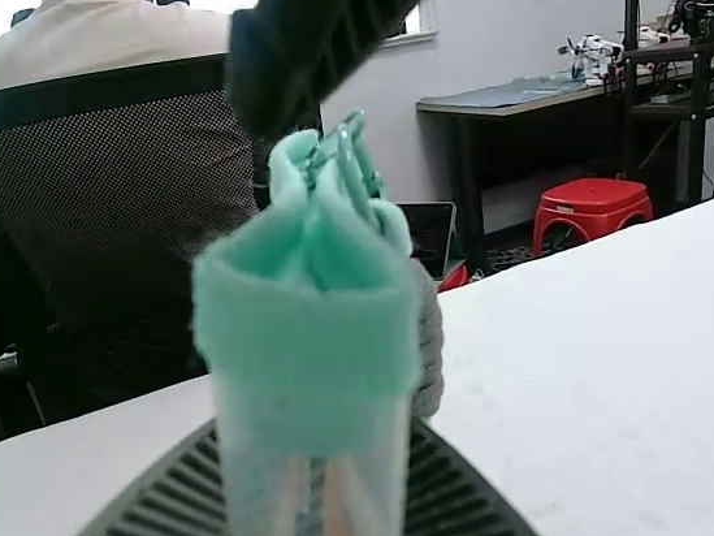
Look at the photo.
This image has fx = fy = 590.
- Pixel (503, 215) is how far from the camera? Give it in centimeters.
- 239.1 centimeters
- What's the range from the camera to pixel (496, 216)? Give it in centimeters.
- 238.2 centimeters
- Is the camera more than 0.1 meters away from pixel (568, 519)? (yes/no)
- Yes
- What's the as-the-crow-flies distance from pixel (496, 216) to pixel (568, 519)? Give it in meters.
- 2.177 meters
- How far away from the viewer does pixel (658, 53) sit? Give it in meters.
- 1.921 meters
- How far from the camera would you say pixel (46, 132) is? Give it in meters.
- 0.588 meters
